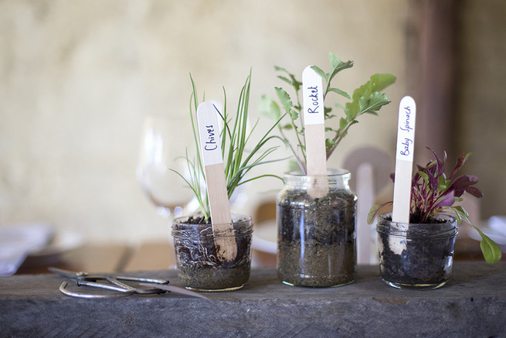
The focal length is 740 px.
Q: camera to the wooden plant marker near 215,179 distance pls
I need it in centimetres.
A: 65.8 centimetres
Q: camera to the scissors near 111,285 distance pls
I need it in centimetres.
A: 66.6 centimetres
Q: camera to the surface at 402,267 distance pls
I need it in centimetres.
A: 65.9 centimetres
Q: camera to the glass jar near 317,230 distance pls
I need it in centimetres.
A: 65.8 centimetres
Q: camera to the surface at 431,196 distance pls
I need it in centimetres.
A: 66.7 centimetres
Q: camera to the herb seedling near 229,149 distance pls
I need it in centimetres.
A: 68.7 centimetres
